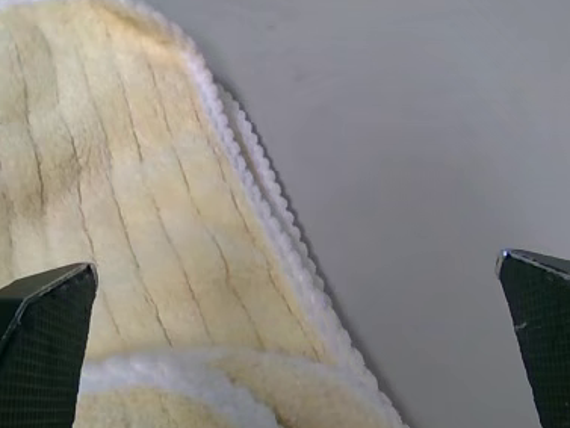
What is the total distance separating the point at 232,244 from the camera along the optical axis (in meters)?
0.189

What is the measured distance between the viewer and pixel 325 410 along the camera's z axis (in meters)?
0.148

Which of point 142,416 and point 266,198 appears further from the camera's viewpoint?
point 266,198

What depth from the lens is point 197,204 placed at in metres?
0.198

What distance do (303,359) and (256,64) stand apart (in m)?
0.147

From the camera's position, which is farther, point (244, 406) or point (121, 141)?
point (121, 141)

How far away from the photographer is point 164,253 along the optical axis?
0.186m

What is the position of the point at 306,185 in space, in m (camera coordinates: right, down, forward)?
(0.008, -0.010, 0.219)

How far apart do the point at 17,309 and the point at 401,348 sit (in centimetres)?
12.5

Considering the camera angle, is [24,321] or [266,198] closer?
[24,321]

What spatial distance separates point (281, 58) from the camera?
266 millimetres

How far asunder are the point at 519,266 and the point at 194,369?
0.091 metres

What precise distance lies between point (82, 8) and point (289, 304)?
0.495 feet

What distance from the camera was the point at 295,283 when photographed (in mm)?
180

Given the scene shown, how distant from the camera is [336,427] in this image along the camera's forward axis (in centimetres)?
14.6

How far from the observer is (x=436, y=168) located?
0.225 metres

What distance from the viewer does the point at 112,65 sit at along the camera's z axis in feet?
0.768

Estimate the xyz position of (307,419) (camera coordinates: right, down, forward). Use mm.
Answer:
(6, 51, 146)

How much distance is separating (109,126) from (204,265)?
0.072m

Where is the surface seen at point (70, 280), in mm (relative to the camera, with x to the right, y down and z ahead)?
(-33, 10, 91)

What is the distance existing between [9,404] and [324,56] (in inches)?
8.95

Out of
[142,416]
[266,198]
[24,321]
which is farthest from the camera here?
[266,198]

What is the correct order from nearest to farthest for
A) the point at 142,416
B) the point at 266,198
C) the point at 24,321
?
the point at 24,321
the point at 142,416
the point at 266,198
